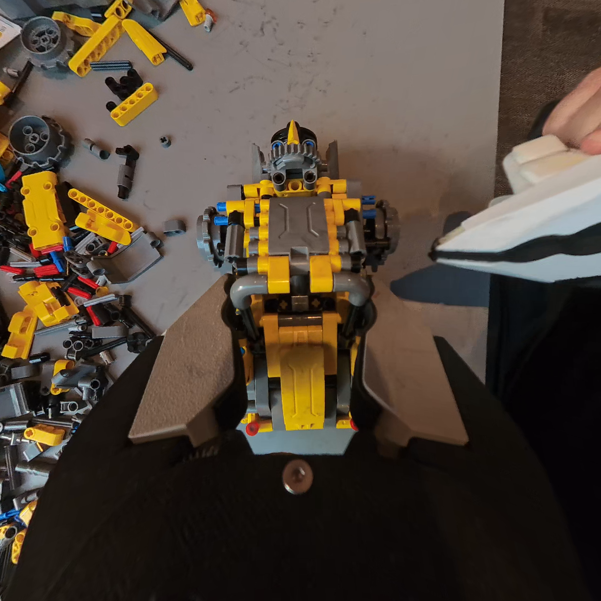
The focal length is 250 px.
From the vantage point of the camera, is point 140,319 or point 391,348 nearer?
point 391,348

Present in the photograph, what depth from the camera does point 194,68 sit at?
0.202 m

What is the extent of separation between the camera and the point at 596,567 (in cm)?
20.6

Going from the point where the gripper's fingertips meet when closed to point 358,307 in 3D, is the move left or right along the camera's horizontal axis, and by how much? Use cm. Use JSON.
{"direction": "right", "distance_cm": 2.4}

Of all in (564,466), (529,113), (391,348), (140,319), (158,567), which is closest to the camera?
(158,567)

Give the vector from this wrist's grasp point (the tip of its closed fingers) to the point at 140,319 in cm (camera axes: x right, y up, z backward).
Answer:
(-11.8, -2.9, -3.4)

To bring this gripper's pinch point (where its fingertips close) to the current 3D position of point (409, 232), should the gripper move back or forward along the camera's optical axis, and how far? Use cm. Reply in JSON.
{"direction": "forward", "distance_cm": 3.9}

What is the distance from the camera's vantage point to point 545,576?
0.135ft

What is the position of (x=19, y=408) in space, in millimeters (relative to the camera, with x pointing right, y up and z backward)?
(-194, -75, -175)

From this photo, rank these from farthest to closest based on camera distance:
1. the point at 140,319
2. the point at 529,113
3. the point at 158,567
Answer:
the point at 529,113, the point at 140,319, the point at 158,567

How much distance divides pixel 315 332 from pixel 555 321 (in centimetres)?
31.4

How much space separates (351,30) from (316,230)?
0.716 feet

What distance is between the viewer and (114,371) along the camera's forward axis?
0.186m

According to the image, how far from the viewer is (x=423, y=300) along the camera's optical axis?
0.617ft

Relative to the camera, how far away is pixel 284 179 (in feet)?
0.423

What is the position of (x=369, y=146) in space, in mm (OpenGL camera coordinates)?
(54, 120, -197)

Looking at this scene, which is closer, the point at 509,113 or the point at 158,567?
the point at 158,567

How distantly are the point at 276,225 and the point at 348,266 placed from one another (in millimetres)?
34

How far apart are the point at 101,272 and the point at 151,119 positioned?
12.8 cm

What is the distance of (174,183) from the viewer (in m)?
0.196

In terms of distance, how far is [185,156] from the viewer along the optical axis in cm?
19.7

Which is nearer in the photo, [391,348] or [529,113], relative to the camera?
[391,348]

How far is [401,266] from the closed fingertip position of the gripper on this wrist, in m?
0.086

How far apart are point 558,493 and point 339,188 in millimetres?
327

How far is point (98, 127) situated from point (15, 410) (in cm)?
21.8

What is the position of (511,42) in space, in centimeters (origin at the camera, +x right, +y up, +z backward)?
(76.9, 93.8, -91.8)

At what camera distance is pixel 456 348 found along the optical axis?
18.5 cm
